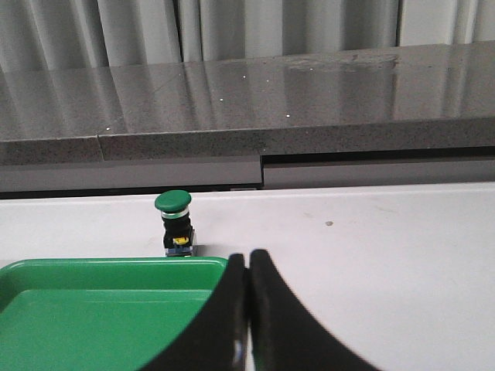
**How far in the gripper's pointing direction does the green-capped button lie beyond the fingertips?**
25.2 cm.

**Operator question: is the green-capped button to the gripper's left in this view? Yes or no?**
Yes.

